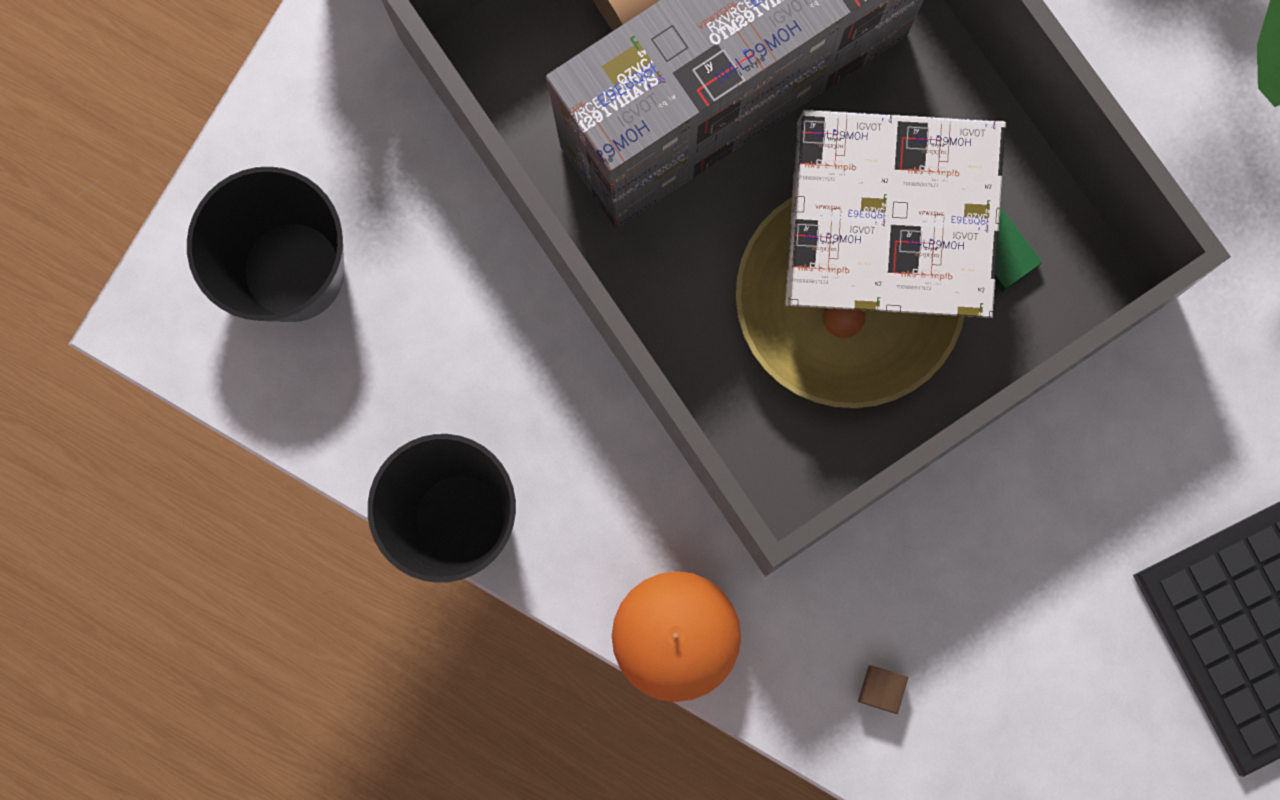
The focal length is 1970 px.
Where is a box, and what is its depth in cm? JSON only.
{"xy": [895, 213], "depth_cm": 107.5}
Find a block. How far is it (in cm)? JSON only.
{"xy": [883, 689], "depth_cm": 113.8}
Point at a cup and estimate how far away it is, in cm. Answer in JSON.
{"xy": [267, 246], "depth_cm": 120.2}
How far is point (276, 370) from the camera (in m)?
1.195
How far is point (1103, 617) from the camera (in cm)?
116.2
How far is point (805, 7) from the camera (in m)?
1.044
